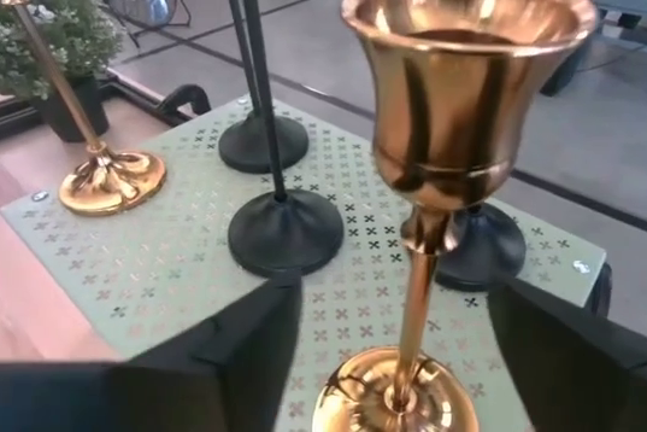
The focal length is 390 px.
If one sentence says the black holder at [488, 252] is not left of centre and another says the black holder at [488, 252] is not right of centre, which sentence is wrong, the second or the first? the second
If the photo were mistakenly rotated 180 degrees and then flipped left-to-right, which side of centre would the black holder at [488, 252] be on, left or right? right
